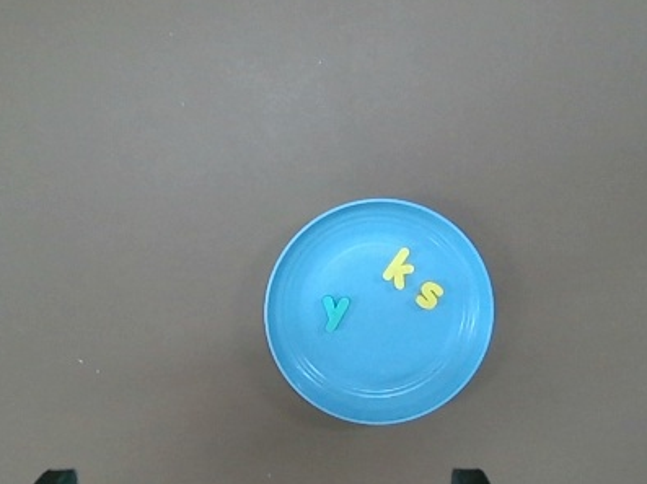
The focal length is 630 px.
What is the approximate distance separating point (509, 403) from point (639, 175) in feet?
0.77

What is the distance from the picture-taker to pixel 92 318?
0.56 m

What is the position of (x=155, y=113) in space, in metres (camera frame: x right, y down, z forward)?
(-0.147, -0.113, 0.550)

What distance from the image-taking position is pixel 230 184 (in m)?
0.56

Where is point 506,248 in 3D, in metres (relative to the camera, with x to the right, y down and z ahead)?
(0.162, 0.006, 0.567)

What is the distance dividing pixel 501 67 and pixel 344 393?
317mm

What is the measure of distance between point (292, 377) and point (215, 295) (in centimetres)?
9.9

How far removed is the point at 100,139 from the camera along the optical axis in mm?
550

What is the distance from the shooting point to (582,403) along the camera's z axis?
58.0 cm

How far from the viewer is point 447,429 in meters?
0.58

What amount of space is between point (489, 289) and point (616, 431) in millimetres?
190

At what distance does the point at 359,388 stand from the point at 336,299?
8.3cm

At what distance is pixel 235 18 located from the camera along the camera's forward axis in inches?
21.45

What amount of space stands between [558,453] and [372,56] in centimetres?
39.8

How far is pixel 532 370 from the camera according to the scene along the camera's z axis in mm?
576

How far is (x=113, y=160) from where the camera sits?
552 millimetres

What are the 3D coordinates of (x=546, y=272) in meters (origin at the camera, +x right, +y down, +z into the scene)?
(0.199, 0.028, 0.569)

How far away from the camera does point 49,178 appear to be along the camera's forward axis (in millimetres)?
551
